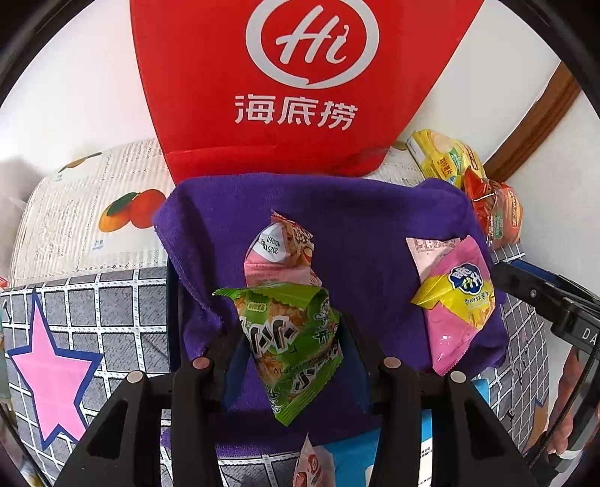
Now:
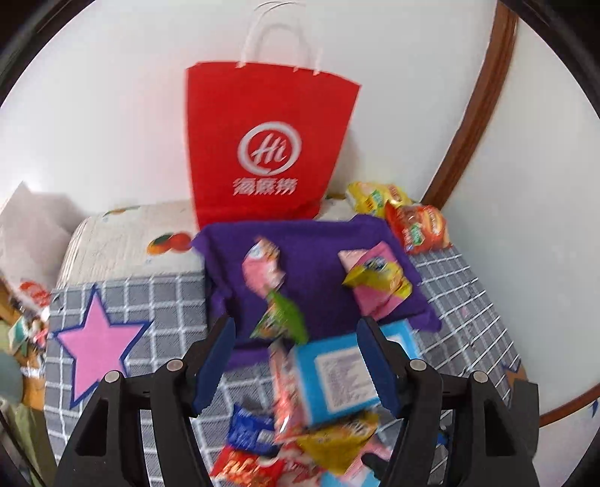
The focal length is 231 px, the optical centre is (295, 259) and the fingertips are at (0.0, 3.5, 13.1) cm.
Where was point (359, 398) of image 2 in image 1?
out of view
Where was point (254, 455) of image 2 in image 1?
out of view
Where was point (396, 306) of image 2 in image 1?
[473, 338]
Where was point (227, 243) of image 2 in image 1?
[217, 213]
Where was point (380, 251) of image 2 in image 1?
[470, 256]
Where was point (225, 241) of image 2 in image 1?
[214, 209]
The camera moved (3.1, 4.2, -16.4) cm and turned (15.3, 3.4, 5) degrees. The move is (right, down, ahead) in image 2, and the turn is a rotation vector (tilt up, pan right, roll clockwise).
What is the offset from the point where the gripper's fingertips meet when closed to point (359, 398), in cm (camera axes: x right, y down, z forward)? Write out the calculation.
Match in image 1: out of view, so can't triangulate
Depth ≈ 20.1 cm
Right of the camera ≈ 6.6 cm
Down from the camera ≈ 14.3 cm
From the fingertips = (right, down, depth) − fingertips = (6.6, 14.3, 20.1) − (0.0, 3.5, 13.1) = (6.6, 10.8, 7.0) cm
Is that point where the fingertips would close? no
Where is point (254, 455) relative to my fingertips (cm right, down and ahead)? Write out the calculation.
Match in image 1: out of view, so can't triangulate
Depth ≈ 17.8 cm
Right of the camera ≈ -4.4 cm
Down from the camera ≈ 20.9 cm
From the fingertips = (right, down, depth) − fingertips = (-4.4, 20.9, 17.8) − (0.0, 3.5, 13.1) = (-4.4, 17.4, 4.7) cm
Is that point where the fingertips would close? no
